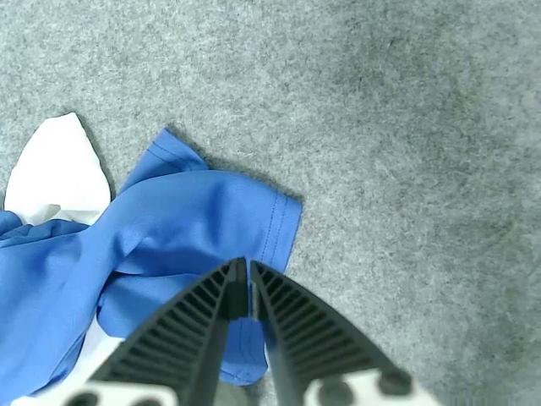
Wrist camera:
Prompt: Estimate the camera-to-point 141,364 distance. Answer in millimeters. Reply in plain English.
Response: Point 141,364 sits about 84 mm away.

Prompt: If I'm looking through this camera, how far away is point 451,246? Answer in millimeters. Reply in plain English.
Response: The depth is 245 mm.

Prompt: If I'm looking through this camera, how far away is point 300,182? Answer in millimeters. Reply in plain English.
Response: Depth: 253 mm.

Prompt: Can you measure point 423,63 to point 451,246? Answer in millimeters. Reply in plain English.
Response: About 116 mm apart.

